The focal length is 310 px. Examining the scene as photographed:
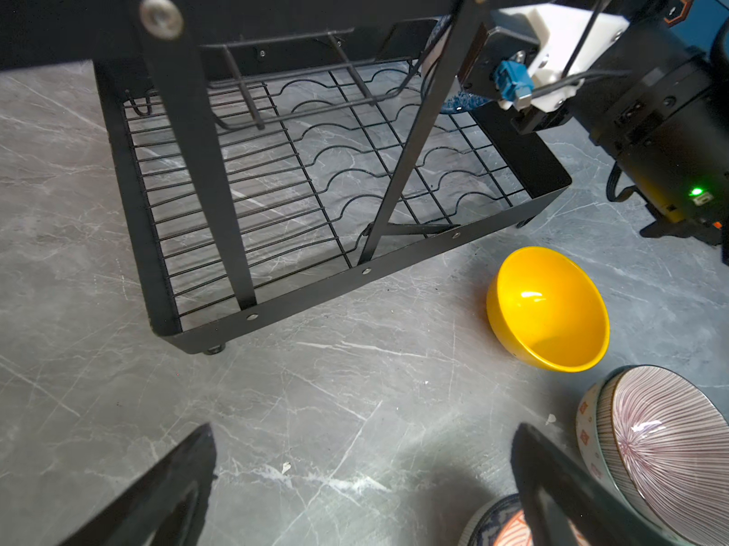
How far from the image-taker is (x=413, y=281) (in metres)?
0.33

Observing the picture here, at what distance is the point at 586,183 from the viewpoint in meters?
0.45

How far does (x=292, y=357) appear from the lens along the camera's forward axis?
0.909 feet

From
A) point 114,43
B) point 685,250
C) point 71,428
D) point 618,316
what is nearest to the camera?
point 114,43

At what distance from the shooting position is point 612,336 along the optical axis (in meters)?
0.35

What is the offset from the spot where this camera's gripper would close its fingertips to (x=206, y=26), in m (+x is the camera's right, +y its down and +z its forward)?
(-0.035, -0.102, -0.026)

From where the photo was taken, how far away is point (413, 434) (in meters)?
0.27

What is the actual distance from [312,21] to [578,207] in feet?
1.53

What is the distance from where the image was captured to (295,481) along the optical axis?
243mm

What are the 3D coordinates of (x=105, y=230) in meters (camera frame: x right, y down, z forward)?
(-0.244, -0.037, 0.289)

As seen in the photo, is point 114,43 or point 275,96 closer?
point 114,43

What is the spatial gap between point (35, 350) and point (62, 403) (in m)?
0.05

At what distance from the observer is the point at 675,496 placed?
0.26 meters

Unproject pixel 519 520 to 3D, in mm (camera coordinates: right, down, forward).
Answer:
(97, 145, 195)

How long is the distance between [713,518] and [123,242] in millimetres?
535

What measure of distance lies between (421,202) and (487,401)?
0.706 ft

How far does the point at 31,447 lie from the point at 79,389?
41 millimetres

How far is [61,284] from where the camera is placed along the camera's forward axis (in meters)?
0.27

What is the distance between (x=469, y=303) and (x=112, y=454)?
13.01 inches

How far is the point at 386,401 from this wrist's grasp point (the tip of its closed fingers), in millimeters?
193

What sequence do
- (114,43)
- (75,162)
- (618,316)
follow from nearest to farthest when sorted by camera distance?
(114,43)
(75,162)
(618,316)

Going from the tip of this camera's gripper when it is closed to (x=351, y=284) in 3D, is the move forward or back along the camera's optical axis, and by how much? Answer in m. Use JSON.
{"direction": "forward", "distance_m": 0.180}

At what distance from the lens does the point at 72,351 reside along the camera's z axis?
9.75 inches

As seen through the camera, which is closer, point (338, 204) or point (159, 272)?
point (159, 272)

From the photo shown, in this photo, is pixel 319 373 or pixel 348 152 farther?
pixel 348 152

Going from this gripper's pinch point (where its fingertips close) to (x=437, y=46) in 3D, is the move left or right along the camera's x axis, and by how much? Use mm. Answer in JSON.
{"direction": "right", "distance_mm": 30}

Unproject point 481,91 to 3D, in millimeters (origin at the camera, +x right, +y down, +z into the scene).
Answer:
(68, -99, 176)
